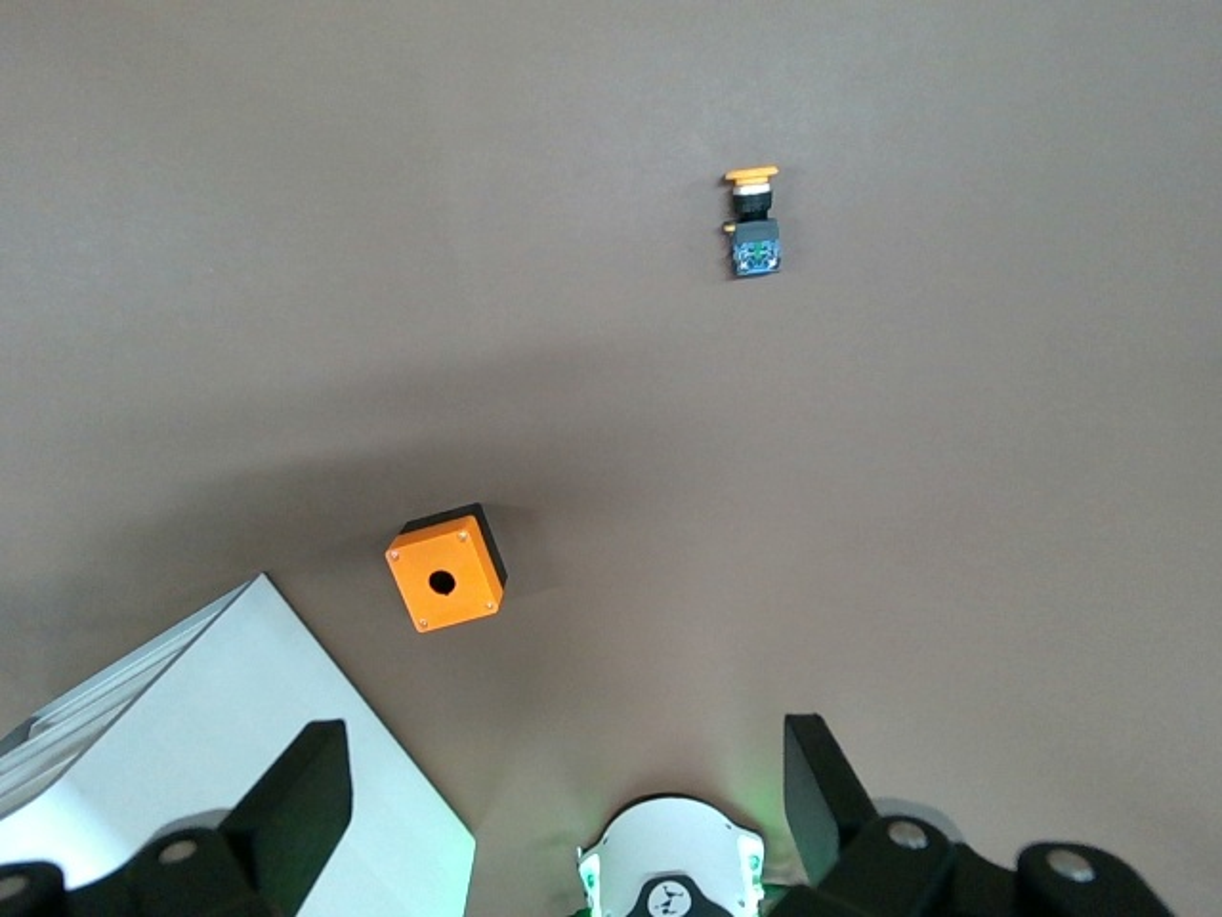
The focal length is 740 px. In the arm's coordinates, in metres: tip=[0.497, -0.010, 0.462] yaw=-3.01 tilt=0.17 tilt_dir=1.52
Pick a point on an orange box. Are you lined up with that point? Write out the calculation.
Orange box: pixel (443, 558)
Where the gripper would land: (614, 374)
Offset right in the image ≈ -0.136 m
Offset up in the image ≈ -0.136 m
Image right, in the arm's axes = (cos(yaw), sin(yaw)) = (cos(-3.01), sin(-3.01)) = (-0.991, -0.131)
Image up, in the arm's axes = (-sin(yaw), cos(yaw)) = (0.131, -0.991)
Move = offset right × image right + offset up × image up = -0.136 × (-0.991, -0.131) + (-0.136) × (0.131, -0.991) = (0.117, 0.153) m
Goal = tip + move = (0.497, -0.010) + (0.117, 0.153) = (0.614, 0.143) m
Distance to move = √(0.117² + 0.153²) = 0.193 m
Lined up (within 0.02 m)? 0.193 ≥ 0.02, so no
